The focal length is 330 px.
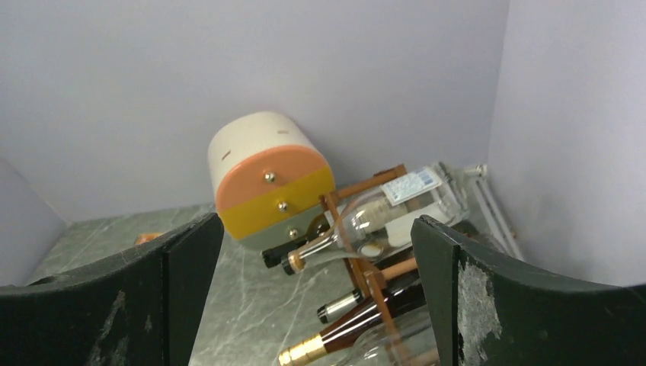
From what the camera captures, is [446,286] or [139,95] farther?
[139,95]

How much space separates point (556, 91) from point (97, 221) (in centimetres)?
112.1

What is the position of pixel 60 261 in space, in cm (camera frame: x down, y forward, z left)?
(20.7, 84.1, 69.1)

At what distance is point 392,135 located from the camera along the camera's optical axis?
0.759 metres

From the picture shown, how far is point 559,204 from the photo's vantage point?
50.6cm

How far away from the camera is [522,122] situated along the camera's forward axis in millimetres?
590

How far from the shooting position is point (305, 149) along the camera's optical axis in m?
0.595

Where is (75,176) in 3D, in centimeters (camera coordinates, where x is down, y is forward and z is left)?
(-1.3, 86.4, 66.9)

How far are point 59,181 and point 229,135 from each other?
0.582 metres

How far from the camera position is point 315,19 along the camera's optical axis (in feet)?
1.962

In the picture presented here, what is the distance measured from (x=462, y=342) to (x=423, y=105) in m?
0.668

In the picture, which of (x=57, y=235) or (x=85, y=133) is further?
(x=57, y=235)

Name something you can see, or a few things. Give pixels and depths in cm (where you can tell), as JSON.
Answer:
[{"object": "clear bottle", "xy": [388, 210]}, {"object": "gold-capped bottle", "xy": [358, 324], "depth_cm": 42.2}, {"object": "rack bar", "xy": [373, 276], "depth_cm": 37.4}]

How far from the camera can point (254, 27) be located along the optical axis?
0.611 metres

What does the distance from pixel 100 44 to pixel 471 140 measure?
2.638ft

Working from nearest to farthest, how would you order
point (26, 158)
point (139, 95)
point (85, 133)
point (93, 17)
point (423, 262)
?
point (423, 262), point (93, 17), point (139, 95), point (85, 133), point (26, 158)

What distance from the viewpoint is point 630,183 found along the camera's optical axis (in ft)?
1.184

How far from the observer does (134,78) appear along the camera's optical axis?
26.81 inches
